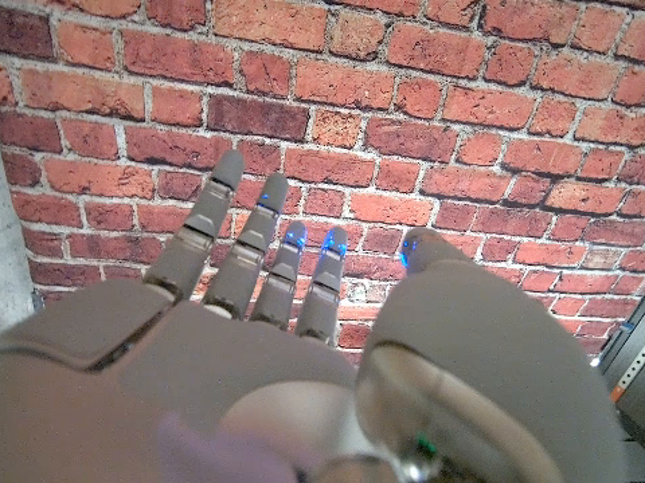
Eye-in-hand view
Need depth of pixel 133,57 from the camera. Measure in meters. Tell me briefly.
The estimated depth of pixel 133,57 from the camera is 0.467 m.

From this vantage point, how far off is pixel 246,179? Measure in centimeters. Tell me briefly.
Pixel 246,179 lies at roughly 57.5 cm from the camera.

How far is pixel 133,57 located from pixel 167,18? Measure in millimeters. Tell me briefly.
The Euclidean distance from pixel 133,57 to pixel 167,18 measures 79 mm.

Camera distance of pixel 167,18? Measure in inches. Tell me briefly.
The estimated depth of pixel 167,18 from the camera is 18.0 in.

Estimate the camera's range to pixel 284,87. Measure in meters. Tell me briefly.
In this image, the depth of pixel 284,87 is roughly 0.528 m.

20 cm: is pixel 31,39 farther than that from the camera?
yes

